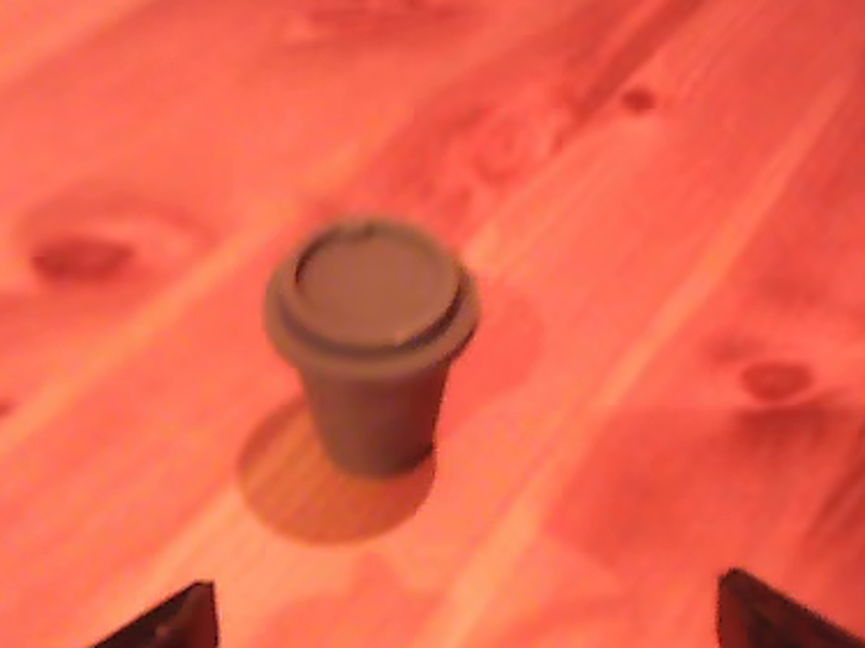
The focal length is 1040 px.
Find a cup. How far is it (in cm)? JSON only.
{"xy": [371, 304], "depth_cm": 17.0}
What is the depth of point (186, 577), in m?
0.181
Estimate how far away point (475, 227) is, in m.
0.245
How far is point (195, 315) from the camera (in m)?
0.225
